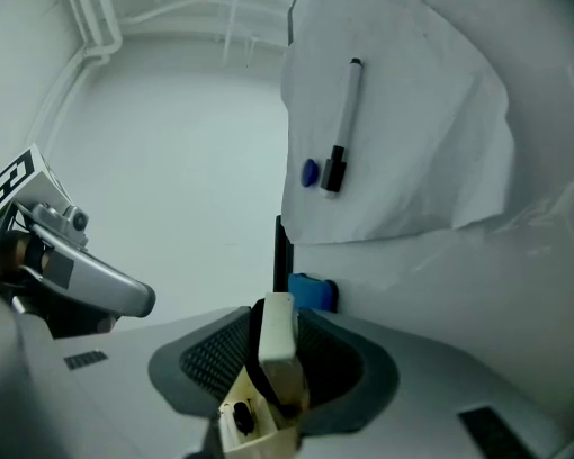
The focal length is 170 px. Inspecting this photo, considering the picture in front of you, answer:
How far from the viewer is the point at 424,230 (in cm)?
6.8

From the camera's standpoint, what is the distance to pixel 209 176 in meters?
1.24

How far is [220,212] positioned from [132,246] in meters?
0.73

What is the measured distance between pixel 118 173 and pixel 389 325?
167.8cm

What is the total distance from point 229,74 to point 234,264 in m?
1.92

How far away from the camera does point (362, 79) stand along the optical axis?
96mm

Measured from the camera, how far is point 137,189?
100.1cm

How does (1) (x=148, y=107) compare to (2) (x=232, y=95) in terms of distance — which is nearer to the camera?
(1) (x=148, y=107)

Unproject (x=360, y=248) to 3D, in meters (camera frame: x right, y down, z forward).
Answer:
(0.048, 0.012, 0.108)

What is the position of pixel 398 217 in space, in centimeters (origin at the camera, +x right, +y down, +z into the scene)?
(5.6, -0.6, 7.8)

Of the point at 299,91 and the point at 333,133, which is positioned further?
the point at 299,91

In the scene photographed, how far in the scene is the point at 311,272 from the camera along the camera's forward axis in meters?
0.17

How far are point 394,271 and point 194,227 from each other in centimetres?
132.8

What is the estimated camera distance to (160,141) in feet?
3.54

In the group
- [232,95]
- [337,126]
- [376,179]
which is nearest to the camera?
[376,179]

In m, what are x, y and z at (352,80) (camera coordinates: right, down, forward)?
(0.052, -0.111, 0.100)

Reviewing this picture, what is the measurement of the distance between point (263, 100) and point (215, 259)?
1.59 m

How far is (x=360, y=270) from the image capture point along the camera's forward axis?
0.11 metres

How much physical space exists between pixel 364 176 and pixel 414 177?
4.0 cm

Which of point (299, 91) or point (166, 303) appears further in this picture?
point (166, 303)

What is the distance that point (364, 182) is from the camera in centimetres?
10.5

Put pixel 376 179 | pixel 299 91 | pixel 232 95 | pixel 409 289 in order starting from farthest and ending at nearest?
pixel 232 95, pixel 299 91, pixel 376 179, pixel 409 289

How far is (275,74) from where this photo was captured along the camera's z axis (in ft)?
5.05
